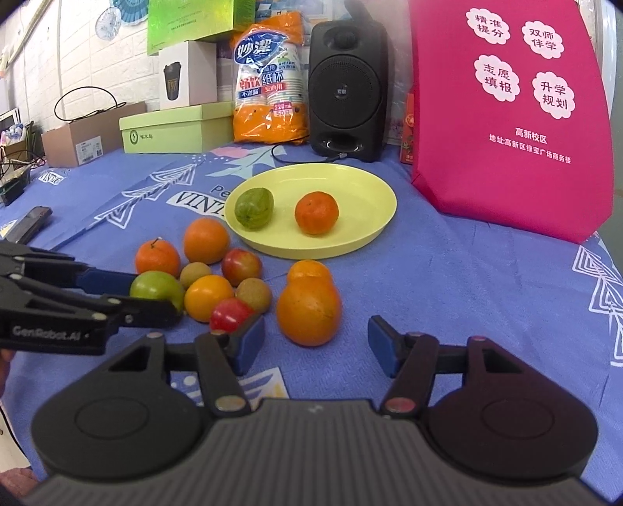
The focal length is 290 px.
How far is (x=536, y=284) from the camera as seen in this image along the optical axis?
0.699 ft

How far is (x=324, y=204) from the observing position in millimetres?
263

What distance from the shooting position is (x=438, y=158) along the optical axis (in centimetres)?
28.6

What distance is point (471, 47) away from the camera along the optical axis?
269 millimetres

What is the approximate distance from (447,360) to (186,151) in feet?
1.833

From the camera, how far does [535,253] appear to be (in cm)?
24.8

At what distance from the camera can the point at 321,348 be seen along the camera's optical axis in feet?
0.571

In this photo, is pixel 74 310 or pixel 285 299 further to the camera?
pixel 285 299

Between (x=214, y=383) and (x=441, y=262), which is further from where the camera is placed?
(x=441, y=262)

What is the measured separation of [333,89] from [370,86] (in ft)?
0.188

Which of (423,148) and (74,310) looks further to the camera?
(423,148)

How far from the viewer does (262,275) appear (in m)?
0.233

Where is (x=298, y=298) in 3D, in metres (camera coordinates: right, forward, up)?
(-0.009, 0.167, -0.029)

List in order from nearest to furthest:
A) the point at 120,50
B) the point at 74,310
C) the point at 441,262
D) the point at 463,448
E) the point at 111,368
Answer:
the point at 463,448 → the point at 111,368 → the point at 74,310 → the point at 441,262 → the point at 120,50

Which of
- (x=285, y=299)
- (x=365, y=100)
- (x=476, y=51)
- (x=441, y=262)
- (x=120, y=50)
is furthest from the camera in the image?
(x=120, y=50)

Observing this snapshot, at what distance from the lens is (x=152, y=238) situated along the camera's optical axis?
11.06 inches

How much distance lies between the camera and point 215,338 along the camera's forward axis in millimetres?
89

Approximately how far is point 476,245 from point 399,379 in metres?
0.245

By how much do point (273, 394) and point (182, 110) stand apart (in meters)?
0.513

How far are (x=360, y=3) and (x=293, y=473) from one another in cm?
53.2

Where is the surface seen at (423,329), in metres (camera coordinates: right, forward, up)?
(0.076, 0.187, -0.056)

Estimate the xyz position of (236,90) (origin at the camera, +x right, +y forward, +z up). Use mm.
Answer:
(-148, 483, 304)

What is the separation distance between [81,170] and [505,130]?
2.664 ft
